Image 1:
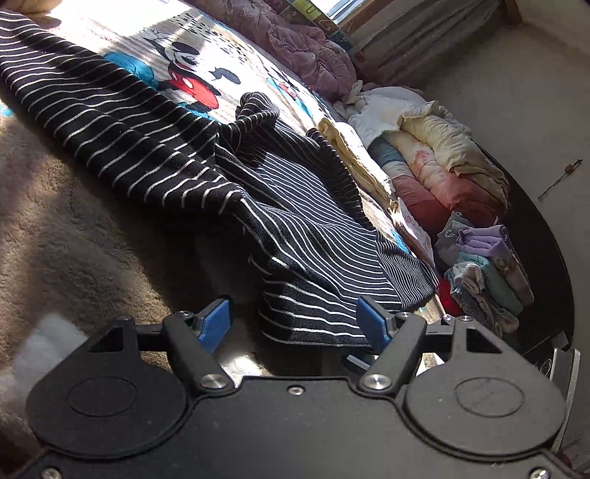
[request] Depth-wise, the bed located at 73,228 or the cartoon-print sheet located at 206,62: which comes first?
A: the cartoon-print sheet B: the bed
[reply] B
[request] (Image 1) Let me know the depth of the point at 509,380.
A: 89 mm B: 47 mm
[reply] B
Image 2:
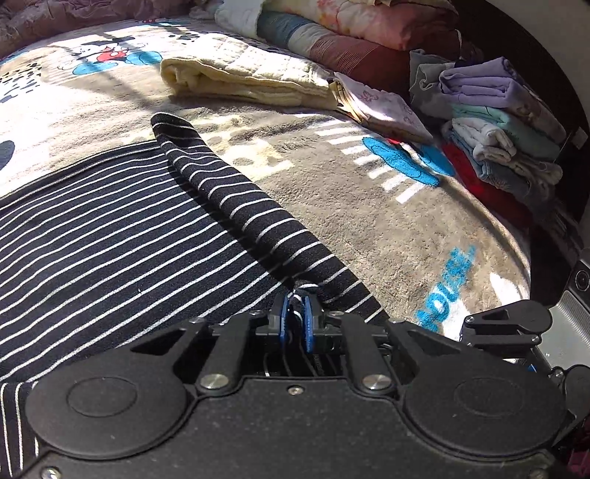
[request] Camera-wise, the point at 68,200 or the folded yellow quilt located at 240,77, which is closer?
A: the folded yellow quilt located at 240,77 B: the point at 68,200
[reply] B
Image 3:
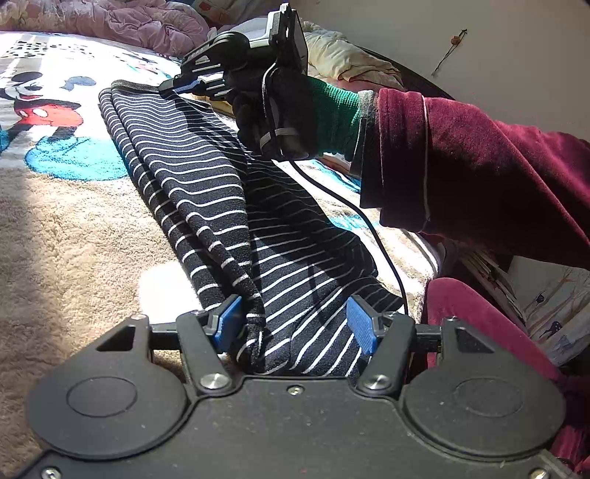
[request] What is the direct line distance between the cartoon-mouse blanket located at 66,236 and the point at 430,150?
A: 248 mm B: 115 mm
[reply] A
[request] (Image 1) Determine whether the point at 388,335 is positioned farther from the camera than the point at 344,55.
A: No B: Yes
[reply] A
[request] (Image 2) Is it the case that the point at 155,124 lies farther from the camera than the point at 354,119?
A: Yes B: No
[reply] B
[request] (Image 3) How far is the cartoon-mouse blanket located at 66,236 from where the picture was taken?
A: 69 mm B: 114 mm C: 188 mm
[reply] B
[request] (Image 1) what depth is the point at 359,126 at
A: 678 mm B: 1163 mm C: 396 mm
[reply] B
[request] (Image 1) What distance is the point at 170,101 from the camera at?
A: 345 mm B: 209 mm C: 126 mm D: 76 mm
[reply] B
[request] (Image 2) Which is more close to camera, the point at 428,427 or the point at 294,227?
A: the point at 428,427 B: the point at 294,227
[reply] A
